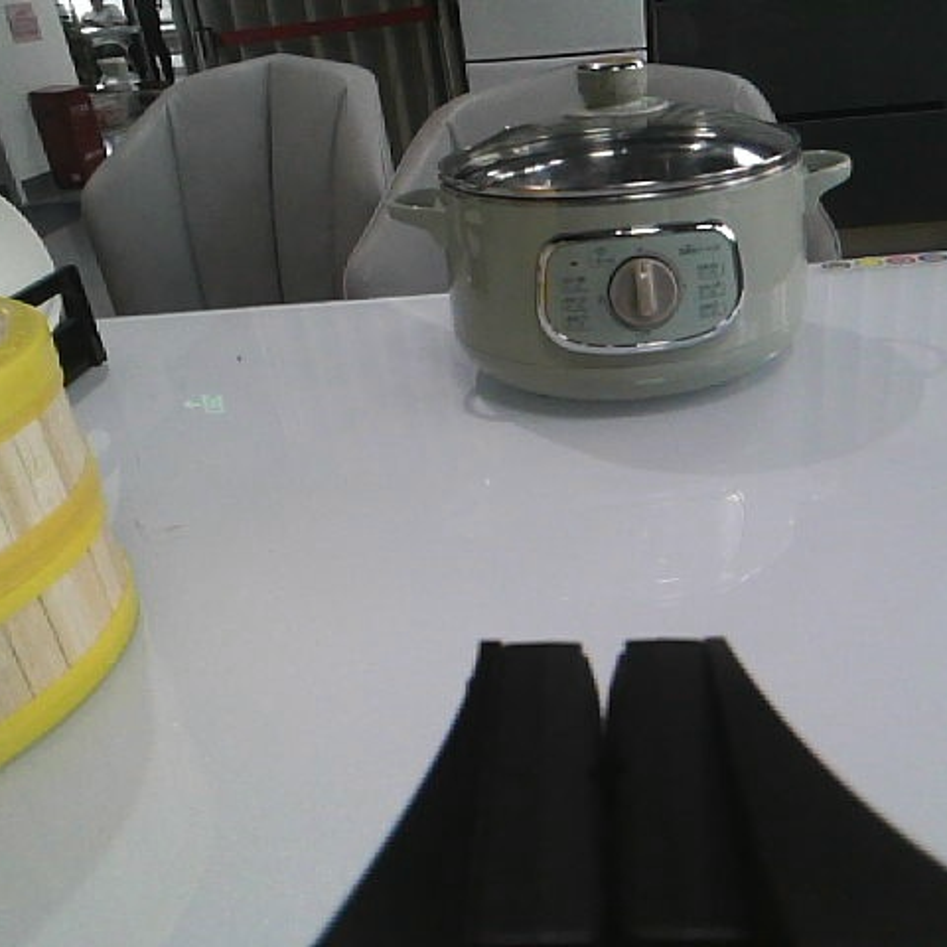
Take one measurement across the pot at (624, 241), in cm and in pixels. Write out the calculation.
True size ≈ 25.9 cm
Opposite edges: (442, 161), (798, 325)
Size in the image = √((798 − 442)² + (325 − 161)²) = 392 px
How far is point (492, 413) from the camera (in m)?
0.632
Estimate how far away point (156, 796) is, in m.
0.354
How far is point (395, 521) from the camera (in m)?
0.516
